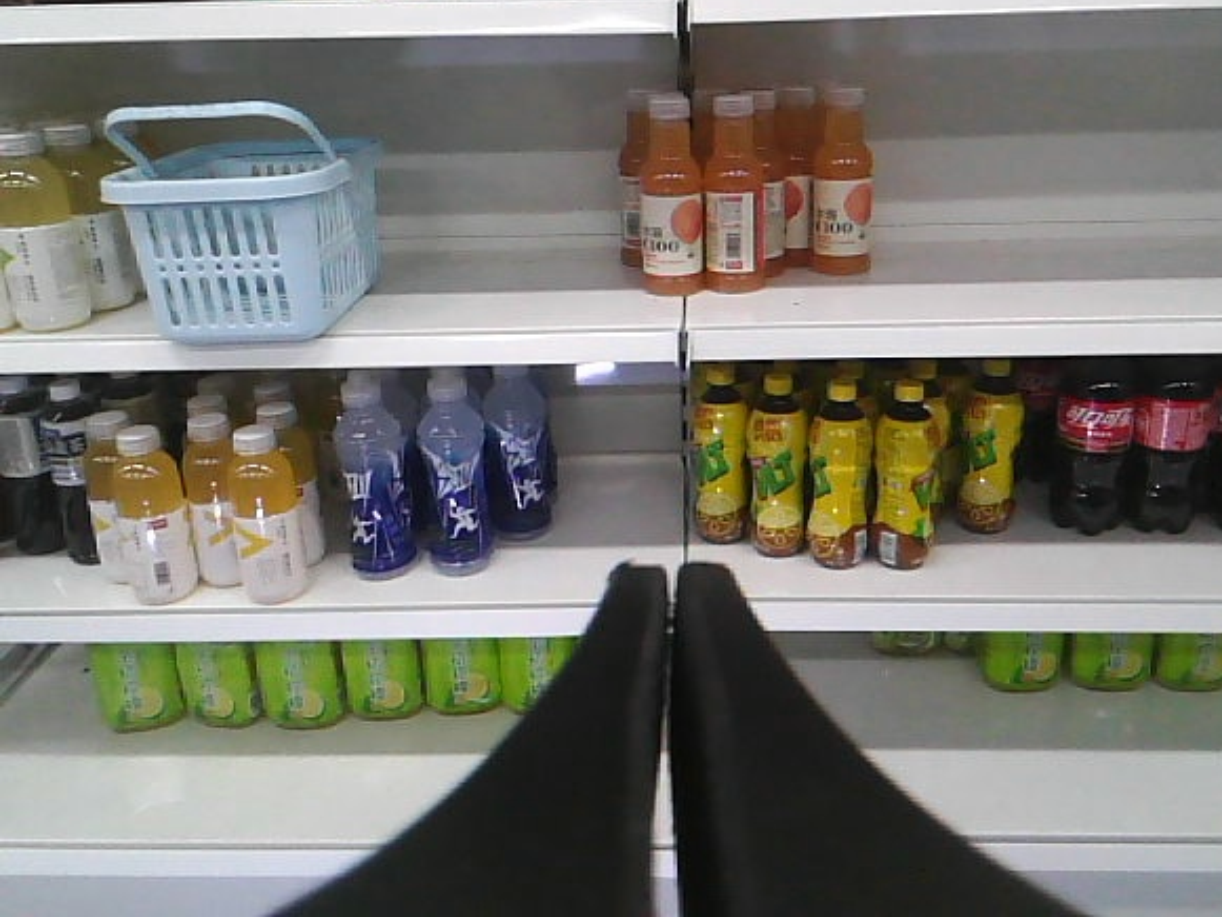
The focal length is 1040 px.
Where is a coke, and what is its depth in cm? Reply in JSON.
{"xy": [1096, 413], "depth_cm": 112.6}
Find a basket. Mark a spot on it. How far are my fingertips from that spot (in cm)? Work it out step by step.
Where the fingertips would meet: at (669, 638), depth ≈ 12.0 cm
Basket: at (255, 238), depth ≈ 91.1 cm
Forward = object depth − fingertip depth = 91.1 − 12.0 = 79.1 cm
Right of the fingertips ≈ -36.0 cm
Down from the fingertips ≈ -15.3 cm
Distance = √(forward² + right² + down²) = √(79.1² + (-36.0)² + (-15.3)²) = 88.2 cm
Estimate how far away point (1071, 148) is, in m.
1.25
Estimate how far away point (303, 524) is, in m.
1.11
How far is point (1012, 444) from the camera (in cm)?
115.6
